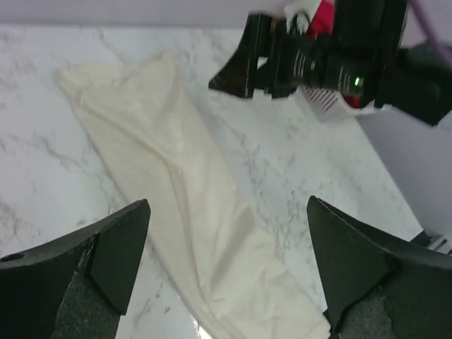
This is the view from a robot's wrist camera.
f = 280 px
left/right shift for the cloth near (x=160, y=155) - Left 125 millimeters
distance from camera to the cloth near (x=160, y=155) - 509 millimeters
